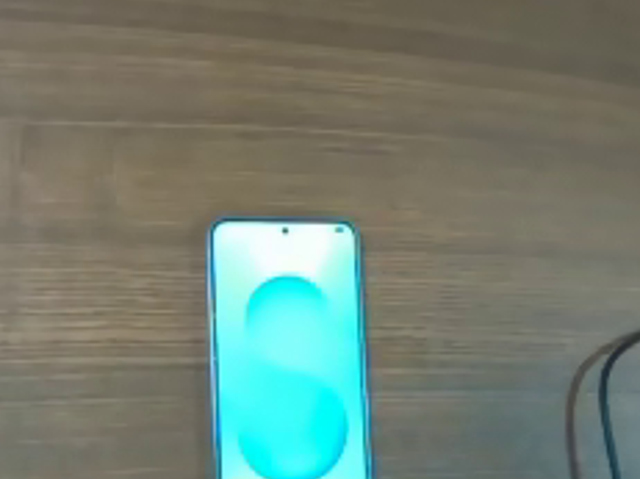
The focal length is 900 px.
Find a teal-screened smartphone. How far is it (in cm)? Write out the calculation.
Pixel: (286, 264)
Opposite edges: (213, 384), (368, 376)
Apparent size = sqrt((368 - 213)^2 + (384 - 376)^2) = 155 px
Physical size: about 7.1 cm
Distance from the camera = focal length * physical size / apparent size = 900 * 7.1 / 155 = 41.2 cm
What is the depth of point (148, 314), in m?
0.397
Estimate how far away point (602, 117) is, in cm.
49.2
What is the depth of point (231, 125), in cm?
42.0
